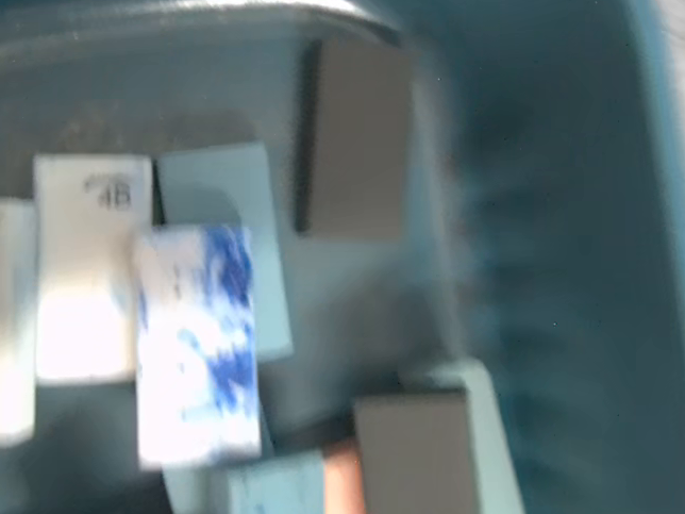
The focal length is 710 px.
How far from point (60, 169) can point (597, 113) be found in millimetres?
108

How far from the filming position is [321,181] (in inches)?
6.39

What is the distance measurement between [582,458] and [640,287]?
0.141 ft

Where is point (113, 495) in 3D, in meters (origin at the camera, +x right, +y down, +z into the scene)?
(-0.052, 0.050, 0.161)

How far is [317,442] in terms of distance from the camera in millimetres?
174

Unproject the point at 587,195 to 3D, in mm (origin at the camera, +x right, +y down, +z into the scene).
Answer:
(48, -12, 145)

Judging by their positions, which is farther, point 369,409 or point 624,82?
point 369,409

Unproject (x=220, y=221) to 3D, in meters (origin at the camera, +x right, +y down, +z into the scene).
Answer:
(-0.027, -0.007, 0.155)

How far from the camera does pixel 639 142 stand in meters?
0.130

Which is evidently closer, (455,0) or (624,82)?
(624,82)

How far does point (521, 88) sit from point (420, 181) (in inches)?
1.36

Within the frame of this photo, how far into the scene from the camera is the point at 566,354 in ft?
0.523

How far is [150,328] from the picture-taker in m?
0.143

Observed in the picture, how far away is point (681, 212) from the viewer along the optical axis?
5.06 inches

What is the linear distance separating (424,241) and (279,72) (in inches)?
2.08

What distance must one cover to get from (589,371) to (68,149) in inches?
4.75

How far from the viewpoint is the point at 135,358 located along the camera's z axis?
151 millimetres

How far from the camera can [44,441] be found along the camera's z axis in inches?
6.14

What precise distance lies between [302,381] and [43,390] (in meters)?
0.058

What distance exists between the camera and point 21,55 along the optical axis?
150 mm
